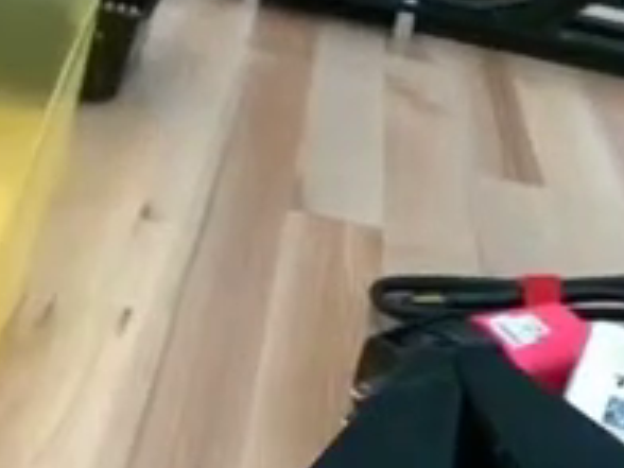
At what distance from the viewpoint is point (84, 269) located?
1.304 feet

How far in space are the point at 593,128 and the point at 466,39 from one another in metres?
0.139

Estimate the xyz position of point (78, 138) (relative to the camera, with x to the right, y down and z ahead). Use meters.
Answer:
(-0.109, -0.045, 0.489)

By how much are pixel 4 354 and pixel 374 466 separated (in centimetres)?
28.9

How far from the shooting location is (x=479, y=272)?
454 mm

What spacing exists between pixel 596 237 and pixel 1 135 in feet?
0.939

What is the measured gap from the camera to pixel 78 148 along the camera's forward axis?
0.479 meters

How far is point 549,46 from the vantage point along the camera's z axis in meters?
0.740

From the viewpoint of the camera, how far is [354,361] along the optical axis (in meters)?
0.378

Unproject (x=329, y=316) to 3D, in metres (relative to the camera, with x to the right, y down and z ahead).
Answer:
(0.007, 0.032, 0.401)

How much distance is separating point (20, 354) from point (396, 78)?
361mm

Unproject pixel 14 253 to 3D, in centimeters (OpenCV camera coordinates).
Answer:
(-9.4, 0.6, 33.4)

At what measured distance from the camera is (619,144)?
2.042ft

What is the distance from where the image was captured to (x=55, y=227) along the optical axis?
0.419 metres

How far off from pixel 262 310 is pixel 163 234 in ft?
0.199

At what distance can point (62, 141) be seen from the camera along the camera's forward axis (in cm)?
42.9

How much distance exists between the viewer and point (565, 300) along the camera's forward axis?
39.0 centimetres
